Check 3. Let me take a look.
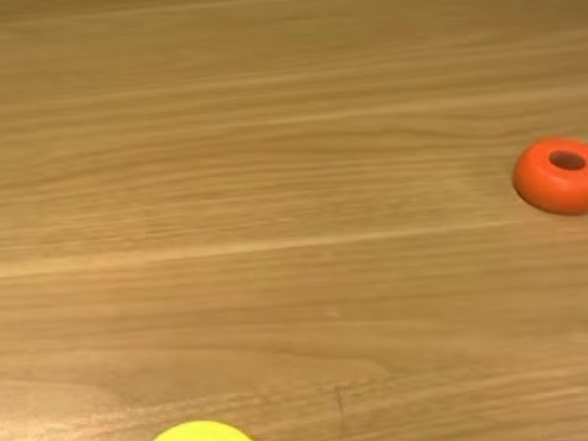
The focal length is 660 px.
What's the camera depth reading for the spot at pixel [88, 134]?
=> 382mm
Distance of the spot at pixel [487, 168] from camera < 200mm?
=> no
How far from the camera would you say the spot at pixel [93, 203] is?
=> 334mm
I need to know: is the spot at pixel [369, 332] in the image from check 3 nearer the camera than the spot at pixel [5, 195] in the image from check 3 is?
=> yes
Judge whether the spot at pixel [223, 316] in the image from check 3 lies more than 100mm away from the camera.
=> yes
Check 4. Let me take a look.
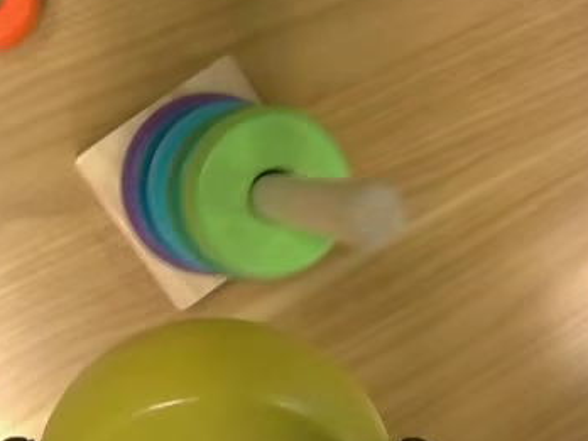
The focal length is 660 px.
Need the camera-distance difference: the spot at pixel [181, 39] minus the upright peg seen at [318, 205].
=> 153mm
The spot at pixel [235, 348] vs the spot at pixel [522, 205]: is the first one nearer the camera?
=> yes
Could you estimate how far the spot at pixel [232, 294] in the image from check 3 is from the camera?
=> 289mm
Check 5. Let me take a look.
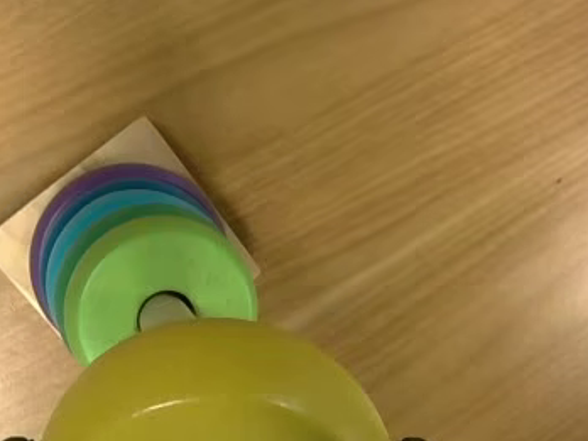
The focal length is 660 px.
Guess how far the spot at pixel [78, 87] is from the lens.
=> 271mm
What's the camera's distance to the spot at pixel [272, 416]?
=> 74mm
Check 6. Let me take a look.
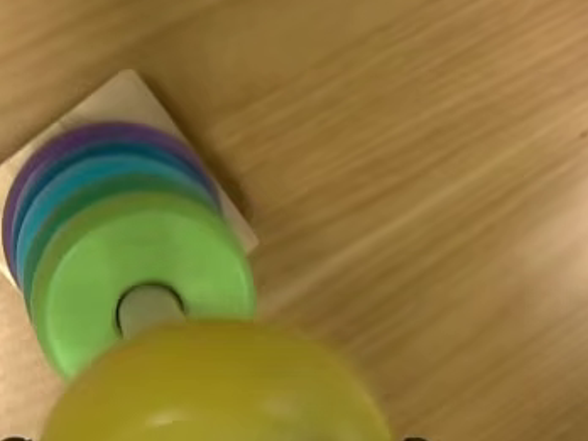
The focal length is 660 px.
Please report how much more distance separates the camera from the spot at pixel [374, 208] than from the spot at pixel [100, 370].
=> 216mm
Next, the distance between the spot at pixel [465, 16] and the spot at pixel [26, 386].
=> 243mm
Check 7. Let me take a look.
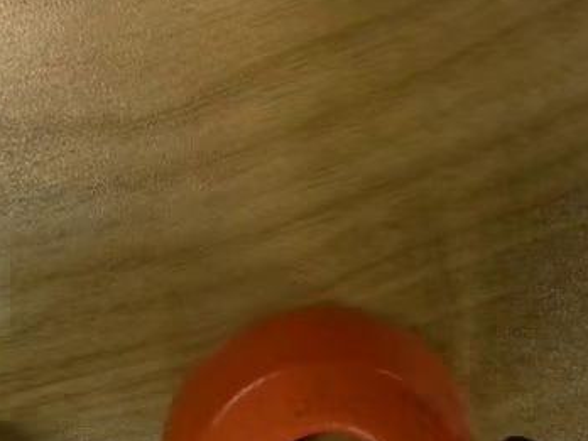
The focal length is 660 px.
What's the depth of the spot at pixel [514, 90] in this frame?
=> 99mm
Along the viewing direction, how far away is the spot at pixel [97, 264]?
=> 95mm
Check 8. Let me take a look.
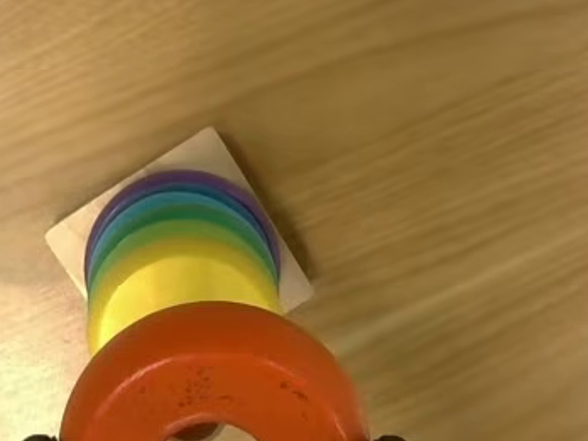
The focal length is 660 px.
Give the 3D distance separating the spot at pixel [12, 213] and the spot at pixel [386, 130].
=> 169mm
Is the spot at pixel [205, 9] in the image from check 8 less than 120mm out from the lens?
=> no
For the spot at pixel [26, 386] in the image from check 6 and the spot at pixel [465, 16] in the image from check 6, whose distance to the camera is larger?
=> the spot at pixel [465, 16] in the image from check 6
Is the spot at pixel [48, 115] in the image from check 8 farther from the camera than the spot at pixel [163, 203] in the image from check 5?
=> yes
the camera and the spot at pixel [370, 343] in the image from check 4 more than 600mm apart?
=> no
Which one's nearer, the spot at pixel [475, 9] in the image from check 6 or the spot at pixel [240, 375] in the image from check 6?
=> the spot at pixel [240, 375] in the image from check 6
